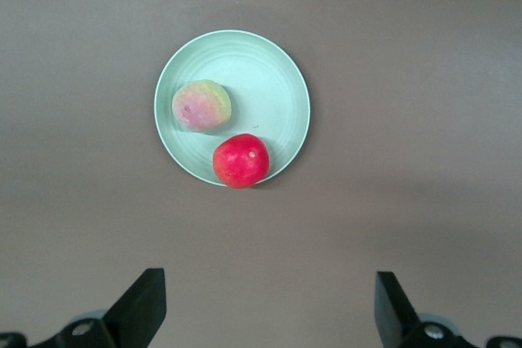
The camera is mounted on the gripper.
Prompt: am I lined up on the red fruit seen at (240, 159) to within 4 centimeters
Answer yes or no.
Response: No

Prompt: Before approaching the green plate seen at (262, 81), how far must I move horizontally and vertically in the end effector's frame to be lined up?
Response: Left by 3.6 centimeters, up by 11.5 centimeters

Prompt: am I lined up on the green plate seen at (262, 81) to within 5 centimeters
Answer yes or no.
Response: No

